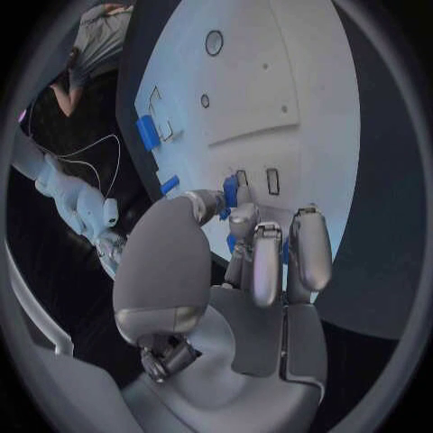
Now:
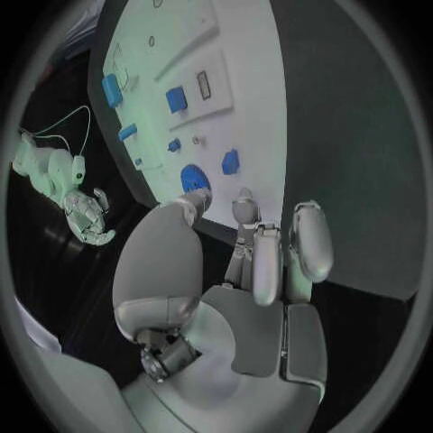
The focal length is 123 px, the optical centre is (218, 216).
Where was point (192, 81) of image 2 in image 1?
[259, 171]
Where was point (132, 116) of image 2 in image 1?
[173, 167]
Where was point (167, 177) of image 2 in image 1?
[208, 228]
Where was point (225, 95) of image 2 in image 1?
[294, 198]
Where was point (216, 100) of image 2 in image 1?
[284, 200]
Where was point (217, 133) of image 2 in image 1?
[276, 220]
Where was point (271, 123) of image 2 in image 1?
[329, 228]
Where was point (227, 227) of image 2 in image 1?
hidden
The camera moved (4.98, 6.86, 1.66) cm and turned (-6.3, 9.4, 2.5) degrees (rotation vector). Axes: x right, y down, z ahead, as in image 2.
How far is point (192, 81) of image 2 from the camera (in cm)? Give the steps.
Match in image 1: (259, 171)
Lens distortion: too large to triangulate
Depth ~ 10.4 cm
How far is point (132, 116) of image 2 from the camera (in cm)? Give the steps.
Match in image 1: (173, 167)
Lens distortion: too large to triangulate
Depth ~ 19.1 cm
